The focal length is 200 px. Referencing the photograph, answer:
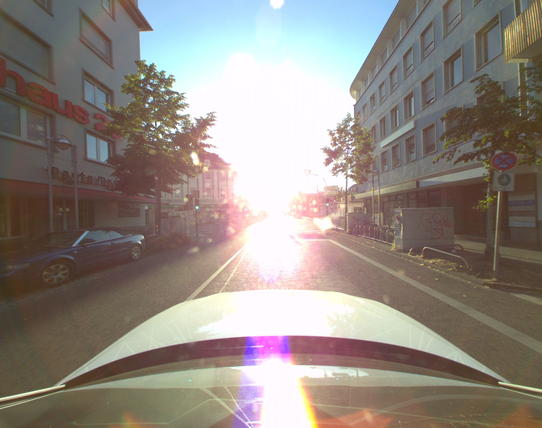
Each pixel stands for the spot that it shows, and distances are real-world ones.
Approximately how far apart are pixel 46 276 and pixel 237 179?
46.6 metres

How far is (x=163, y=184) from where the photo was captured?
1202 centimetres

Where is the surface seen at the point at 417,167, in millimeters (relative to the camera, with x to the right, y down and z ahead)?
(9775, -3102, 13940)

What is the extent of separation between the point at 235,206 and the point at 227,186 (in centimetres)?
478

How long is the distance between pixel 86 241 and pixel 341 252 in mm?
8229

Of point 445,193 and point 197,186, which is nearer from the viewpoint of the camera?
point 445,193

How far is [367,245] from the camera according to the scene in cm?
964

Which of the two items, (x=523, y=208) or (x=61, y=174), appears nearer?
(x=523, y=208)

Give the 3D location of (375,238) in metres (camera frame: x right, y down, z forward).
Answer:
(5.60, 1.40, 11.26)

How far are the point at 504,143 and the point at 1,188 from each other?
46.2 feet

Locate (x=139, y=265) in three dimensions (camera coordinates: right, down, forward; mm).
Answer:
(-4570, 1761, 6854)

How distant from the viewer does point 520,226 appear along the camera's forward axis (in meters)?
8.18

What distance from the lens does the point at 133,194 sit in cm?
1086

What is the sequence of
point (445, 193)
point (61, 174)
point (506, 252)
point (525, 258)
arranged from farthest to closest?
point (445, 193)
point (61, 174)
point (506, 252)
point (525, 258)

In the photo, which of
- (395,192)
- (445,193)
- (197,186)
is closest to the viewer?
(445,193)

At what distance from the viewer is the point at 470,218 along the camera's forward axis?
458 inches

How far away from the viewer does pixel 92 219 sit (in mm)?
10950

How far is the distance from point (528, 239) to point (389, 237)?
15.5 feet

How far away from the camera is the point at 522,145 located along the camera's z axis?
5142 mm

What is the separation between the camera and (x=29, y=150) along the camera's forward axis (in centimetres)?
826

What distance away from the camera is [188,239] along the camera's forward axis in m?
11.8

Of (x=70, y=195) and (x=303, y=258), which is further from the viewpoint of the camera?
(x=70, y=195)

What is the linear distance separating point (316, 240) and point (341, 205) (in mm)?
38679
